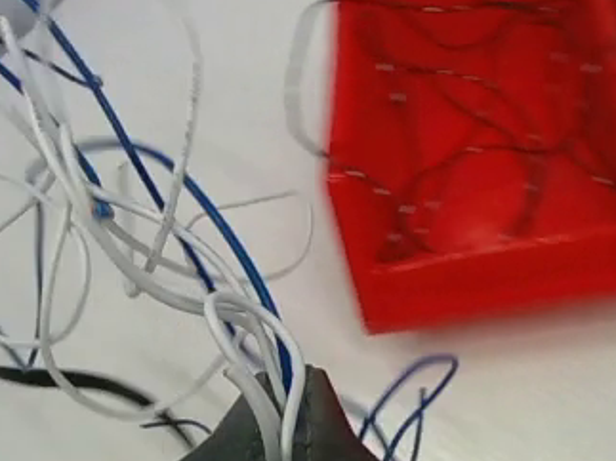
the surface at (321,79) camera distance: 454 mm
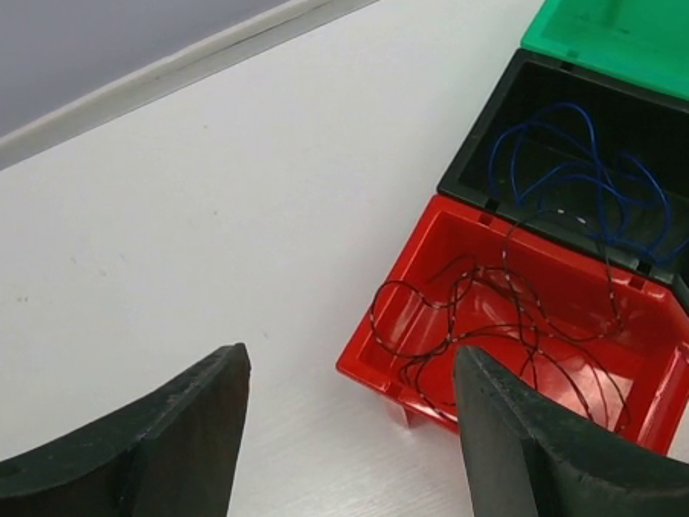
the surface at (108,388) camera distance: 420 mm
